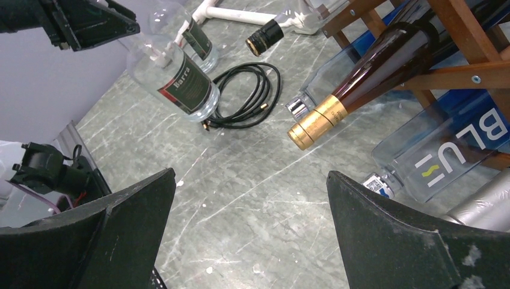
Suppose the image is cut down the middle and the two halves trade places. Would the part of the wine rack near [484, 46] then sit in the right-hand half?
Answer:
no
Seen from the wrist camera, should the robot steer its gripper left or right to approach the wine bottle near [413, 44]?
Answer:
right
To place a caption next to the wine bottle near [413, 44] inside the gap between the wine bottle near [413, 44] and the gripper, should it sit to the right or left of the wine bottle near [413, 44]?
Answer:
left
